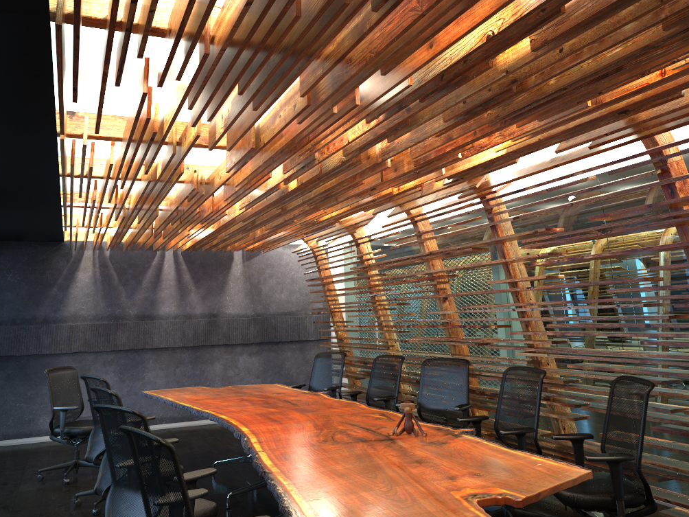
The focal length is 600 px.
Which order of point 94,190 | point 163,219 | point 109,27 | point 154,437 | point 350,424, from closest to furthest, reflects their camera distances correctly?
point 109,27 → point 154,437 → point 350,424 → point 94,190 → point 163,219

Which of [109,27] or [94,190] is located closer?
[109,27]

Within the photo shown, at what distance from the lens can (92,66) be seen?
426cm

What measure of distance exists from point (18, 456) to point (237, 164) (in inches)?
251

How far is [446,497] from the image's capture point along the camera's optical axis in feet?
10.5

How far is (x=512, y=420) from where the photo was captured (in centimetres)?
534

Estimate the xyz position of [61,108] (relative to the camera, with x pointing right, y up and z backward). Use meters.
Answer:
(-1.62, 0.85, -3.34)

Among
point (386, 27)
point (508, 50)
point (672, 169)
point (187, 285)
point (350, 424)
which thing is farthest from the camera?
point (187, 285)

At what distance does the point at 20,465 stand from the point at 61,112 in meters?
6.40

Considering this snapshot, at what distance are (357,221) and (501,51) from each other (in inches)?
202

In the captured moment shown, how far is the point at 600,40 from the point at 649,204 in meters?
1.68

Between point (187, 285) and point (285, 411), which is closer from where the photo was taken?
point (285, 411)

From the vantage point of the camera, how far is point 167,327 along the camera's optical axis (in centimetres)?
1062

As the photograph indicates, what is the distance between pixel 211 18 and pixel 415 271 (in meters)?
7.00

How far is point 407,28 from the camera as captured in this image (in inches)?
98.1

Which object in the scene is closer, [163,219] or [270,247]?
[163,219]

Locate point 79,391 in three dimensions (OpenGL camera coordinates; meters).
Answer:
(-3.32, -1.64, -7.88)

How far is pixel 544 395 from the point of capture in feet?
18.7

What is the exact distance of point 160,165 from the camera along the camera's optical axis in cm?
504

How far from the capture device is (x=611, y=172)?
4.31 meters

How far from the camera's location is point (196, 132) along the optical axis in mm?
3953

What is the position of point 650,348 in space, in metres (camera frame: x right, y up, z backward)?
(2.79, -0.81, -5.70)

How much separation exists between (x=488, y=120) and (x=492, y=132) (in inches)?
12.1
